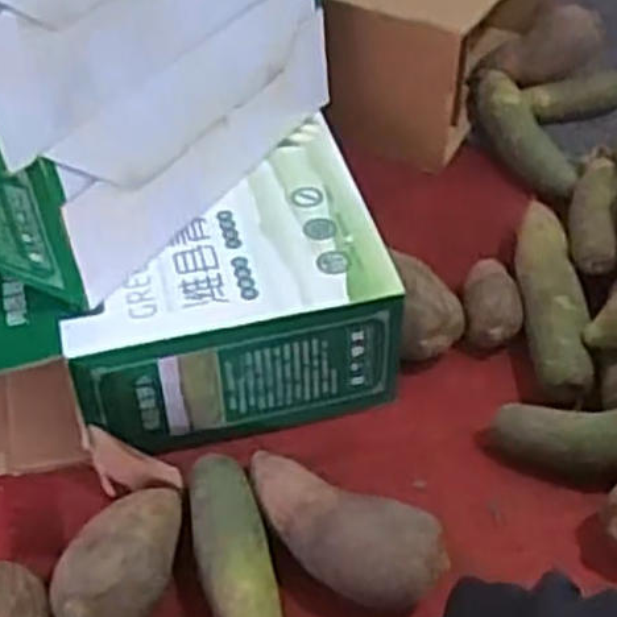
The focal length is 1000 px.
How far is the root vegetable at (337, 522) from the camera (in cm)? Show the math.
Edge pixels: (254, 494), (447, 569)
Physical size ≈ 15.5 cm
Size in the image = sqrt((447 - 254)^2 + (569 - 494)^2) = 207 px
Depth = focal length * physical size / size in the image = 1000 * 15.5 / 207 = 74.9 cm
